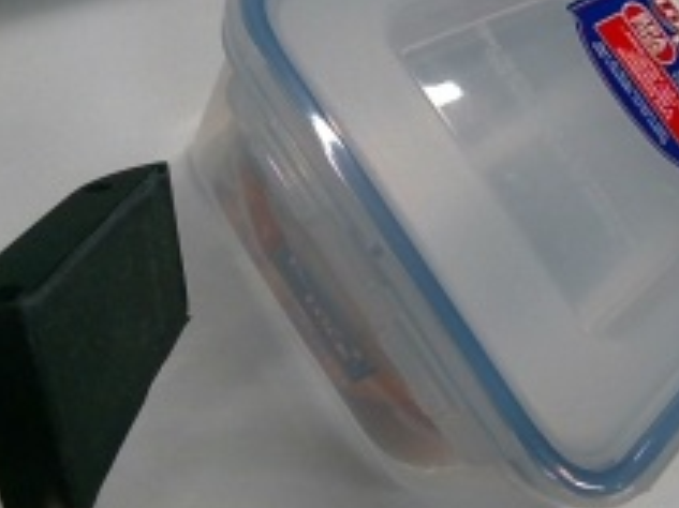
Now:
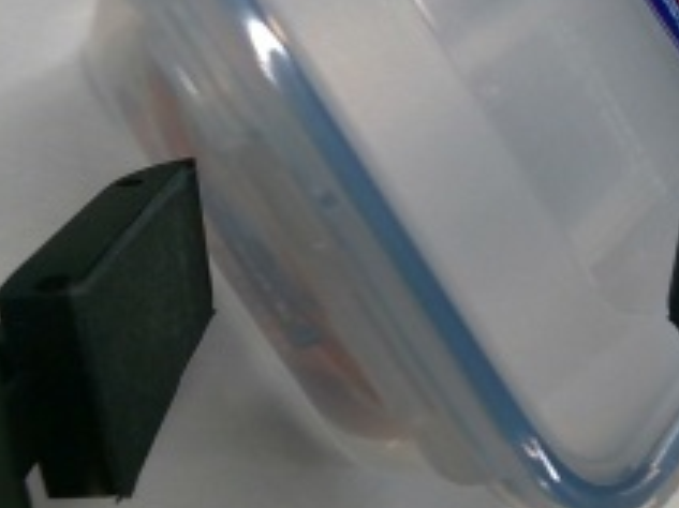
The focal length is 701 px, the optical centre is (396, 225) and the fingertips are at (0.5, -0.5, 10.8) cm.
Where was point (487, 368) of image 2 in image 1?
[497, 370]
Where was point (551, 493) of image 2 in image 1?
[551, 476]
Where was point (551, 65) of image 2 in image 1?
[543, 154]
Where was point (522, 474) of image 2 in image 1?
[526, 458]
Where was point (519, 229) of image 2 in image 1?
[520, 275]
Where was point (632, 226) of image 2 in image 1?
[612, 276]
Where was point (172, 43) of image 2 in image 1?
[268, 144]
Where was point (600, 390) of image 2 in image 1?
[588, 395]
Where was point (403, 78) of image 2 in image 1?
[430, 166]
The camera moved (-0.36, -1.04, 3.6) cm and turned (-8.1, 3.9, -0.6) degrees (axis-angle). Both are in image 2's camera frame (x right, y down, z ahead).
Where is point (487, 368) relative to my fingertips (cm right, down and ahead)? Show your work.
In image 1: (497, 370)
Lens distortion: small
Without the rotation = (497, 370) rotated by (8.1, -3.9, 0.6) degrees = (446, 269)
Disparity in y = 269 − 368 = -99 px
Pixels from centre = 269 − 225 = 44 px
Depth = (focal length × move down − pixels from centre × move ahead) ÷ disparity = (701 × (-1.04) − 44 × 3.6) ÷ (-99) = (-729.04 − 158.4) ÷ (-99) = -887.44 ÷ (-99) = 9.0 cm
Right of the camera = (x − centre x) × depth ÷ focal length = (487 − 396) × 9.0 ÷ 701 = 1.2 cm
Down from the camera = (y − centre y) × depth ÷ focal length = (368 − 225) × 9.0 ÷ 701 = 1.8 cm
From the fingertips = (right, down, depth) − fingertips = (1.2, 1.8, 9.0) − (0.5, -0.5, 10.8) = (0.7, 2.3, -1.8) cm
Between the fingers? maybe
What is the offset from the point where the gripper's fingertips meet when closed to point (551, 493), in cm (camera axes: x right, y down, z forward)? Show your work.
In image 1: (551, 476)
Lens distortion: small
Without the rotation = (551, 476) rotated by (8.1, -3.9, 0.6) degrees = (495, 368)
Disparity in y = 368 − 493 = -125 px
Pixels from centre = 368 − 225 = 143 px
Depth = (focal length × move down − pixels from centre × move ahead) ÷ disparity = (701 × (-1.04) − 143 × 3.6) ÷ (-125) = (-729.04 − 514.8) ÷ (-125) = -1243.84 ÷ (-125) = 10.0 cm
Right of the camera = (x − centre x) × depth ÷ focal length = (551 − 396) × 10.0 ÷ 701 = 2.2 cm
Down from the camera = (y − centre y) × depth ÷ focal length = (493 − 225) × 10.0 ÷ 701 = 3.8 cm
From the fingertips = (right, down, depth) − fingertips = (2.2, 3.8, 10.0) − (0.5, -0.5, 10.8) = (1.7, 4.3, -0.8) cm
Between the fingers? no
